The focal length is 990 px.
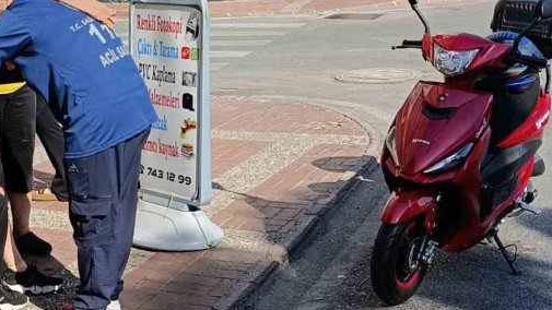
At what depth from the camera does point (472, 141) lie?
16.6ft

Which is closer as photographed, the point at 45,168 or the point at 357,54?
the point at 45,168

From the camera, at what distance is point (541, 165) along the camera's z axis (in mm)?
6044

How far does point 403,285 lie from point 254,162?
9.66ft

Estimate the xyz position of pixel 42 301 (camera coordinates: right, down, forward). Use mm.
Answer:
(-1195, 752, 4984)

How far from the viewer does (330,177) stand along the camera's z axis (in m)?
7.31

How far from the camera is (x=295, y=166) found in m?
7.65

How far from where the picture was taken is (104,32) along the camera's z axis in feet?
14.4

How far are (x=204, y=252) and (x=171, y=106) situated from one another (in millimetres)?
884

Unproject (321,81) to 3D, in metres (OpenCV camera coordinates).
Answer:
(0.54, -0.87, 11.69)

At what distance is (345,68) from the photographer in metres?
12.5

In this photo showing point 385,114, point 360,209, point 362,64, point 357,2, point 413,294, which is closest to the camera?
point 413,294

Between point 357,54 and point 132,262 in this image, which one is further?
point 357,54

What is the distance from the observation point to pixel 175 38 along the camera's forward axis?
18.7ft

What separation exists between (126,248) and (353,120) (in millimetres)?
4917

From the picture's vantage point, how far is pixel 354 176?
734 cm

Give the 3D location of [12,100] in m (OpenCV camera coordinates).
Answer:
(-1.41, -0.29, 5.20)

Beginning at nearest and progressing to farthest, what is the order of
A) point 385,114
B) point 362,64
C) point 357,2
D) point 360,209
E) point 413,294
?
1. point 413,294
2. point 360,209
3. point 385,114
4. point 362,64
5. point 357,2

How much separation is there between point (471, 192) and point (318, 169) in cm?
250

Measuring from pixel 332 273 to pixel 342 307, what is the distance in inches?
20.8

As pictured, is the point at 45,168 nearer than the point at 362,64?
Yes

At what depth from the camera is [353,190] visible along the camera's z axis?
23.5 ft

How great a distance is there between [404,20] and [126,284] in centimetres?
1286
